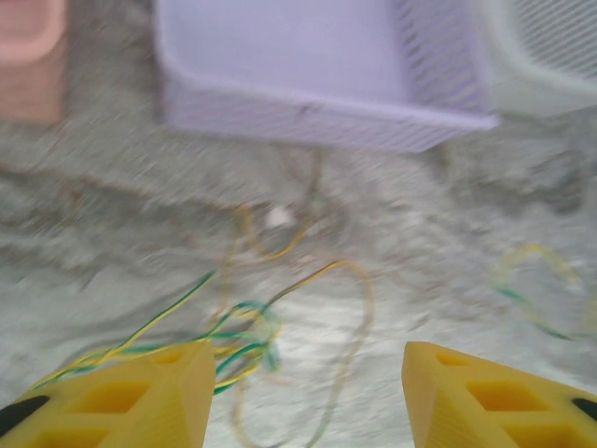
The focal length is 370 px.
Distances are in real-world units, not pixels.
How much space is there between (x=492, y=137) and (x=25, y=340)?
0.461 m

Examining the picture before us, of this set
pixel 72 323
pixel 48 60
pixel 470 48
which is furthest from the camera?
pixel 470 48

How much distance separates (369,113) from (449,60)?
14.8cm

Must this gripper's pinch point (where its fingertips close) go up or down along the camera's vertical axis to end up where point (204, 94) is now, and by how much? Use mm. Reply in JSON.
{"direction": "up", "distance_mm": 108}

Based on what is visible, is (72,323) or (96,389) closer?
(96,389)

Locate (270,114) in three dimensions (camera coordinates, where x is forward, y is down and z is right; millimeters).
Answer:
(238, -72, -21)

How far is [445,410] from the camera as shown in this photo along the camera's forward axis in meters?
0.067

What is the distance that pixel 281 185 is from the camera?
0.929ft

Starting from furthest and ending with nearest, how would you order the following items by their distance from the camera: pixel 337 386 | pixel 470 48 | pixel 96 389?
pixel 470 48
pixel 337 386
pixel 96 389

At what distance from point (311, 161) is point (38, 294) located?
8.04 inches

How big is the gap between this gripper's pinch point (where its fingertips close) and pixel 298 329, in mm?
170

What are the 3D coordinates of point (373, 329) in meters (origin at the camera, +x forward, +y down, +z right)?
(0.284, 0.082, 0.055)

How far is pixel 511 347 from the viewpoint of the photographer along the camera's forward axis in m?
0.344

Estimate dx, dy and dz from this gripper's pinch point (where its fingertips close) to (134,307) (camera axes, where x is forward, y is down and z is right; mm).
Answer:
(125, 15, -102)

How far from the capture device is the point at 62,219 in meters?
0.213

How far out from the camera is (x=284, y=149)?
0.960 feet

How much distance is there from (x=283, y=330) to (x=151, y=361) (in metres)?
0.181

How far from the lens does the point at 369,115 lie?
0.241 meters

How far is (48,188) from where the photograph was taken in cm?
21.4

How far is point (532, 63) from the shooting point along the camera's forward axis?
0.950 ft

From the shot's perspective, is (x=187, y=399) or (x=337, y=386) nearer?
(x=187, y=399)

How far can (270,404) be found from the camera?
237mm

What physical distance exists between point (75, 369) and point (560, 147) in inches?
22.59

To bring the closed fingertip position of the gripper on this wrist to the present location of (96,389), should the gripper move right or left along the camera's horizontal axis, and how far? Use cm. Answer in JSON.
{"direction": "left", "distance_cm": 4.1}

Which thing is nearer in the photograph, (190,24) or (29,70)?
(29,70)

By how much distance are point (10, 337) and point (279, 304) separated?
5.99 inches

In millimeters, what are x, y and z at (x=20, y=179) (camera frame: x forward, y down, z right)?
(209, -26, -163)
